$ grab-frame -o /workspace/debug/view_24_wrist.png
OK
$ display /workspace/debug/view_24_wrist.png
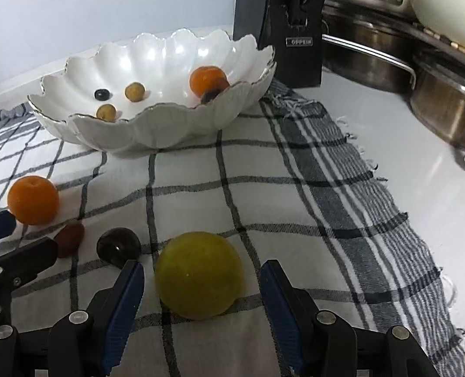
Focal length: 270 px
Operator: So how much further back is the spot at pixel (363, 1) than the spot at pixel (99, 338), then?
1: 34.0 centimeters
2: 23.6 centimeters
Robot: 2
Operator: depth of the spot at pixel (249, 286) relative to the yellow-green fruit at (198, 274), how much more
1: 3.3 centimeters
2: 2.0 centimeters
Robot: 1
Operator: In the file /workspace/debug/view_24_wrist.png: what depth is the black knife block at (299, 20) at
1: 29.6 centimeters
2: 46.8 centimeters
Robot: 1
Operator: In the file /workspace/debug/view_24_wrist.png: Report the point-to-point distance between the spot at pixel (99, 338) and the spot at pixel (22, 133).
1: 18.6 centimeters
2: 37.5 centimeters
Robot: 2
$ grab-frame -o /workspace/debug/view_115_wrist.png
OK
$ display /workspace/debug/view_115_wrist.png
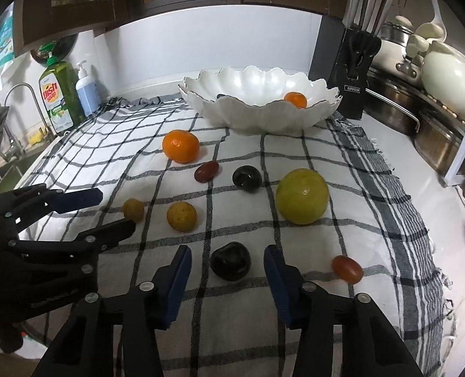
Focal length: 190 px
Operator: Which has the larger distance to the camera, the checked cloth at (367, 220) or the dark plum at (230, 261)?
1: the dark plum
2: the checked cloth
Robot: 2
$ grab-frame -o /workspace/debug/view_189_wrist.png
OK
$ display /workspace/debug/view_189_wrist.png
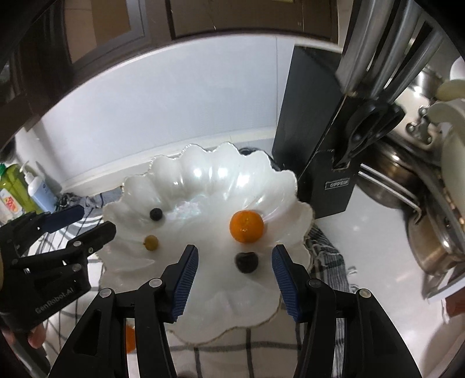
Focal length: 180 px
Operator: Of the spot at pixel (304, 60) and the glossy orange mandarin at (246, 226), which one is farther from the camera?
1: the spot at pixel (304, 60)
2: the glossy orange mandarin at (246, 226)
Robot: 2
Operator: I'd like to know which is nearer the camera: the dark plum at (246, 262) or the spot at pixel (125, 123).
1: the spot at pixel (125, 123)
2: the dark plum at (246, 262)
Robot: 2
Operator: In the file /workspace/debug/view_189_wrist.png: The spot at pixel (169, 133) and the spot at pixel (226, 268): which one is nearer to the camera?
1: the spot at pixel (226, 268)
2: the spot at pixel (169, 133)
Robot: 1
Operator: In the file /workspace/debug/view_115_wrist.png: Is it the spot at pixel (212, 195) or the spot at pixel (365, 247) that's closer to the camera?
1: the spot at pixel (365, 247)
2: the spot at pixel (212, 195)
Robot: 1
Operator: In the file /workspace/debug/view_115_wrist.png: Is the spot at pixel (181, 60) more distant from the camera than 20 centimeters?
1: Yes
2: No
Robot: 1
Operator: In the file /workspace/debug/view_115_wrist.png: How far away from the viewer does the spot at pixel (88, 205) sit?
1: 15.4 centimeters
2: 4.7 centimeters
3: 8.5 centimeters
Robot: 1
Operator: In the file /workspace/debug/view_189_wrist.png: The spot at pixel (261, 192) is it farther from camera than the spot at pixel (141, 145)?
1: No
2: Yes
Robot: 1
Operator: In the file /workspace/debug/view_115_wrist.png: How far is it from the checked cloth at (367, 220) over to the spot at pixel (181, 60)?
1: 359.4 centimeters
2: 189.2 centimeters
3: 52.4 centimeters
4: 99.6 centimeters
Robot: 3
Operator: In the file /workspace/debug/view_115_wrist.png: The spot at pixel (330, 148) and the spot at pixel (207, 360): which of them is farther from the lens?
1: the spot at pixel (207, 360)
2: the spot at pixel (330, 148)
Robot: 2
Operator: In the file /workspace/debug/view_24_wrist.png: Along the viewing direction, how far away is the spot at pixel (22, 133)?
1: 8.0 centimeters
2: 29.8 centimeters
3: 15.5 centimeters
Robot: 2
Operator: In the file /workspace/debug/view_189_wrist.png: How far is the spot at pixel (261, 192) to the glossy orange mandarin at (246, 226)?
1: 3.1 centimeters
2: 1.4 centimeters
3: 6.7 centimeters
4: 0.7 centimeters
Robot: 3
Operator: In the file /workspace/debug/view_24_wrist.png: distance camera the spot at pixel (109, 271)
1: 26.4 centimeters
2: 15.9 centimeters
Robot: 2
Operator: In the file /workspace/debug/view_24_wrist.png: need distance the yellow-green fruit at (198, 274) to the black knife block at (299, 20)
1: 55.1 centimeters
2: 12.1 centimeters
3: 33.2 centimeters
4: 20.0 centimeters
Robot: 3
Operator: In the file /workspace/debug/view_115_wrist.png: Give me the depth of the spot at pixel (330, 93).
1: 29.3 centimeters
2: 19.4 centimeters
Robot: 1
